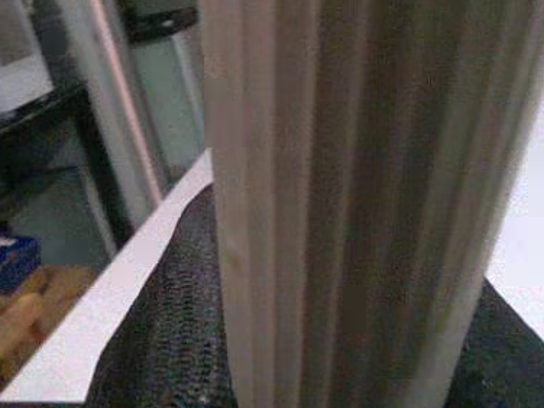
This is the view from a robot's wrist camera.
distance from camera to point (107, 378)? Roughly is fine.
6cm.
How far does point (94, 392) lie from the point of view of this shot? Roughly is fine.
6cm.
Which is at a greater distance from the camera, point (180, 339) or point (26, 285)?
Point (26, 285).
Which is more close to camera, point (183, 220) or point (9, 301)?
Point (183, 220).
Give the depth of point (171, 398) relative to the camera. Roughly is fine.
6cm.
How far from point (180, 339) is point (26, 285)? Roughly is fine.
138cm.
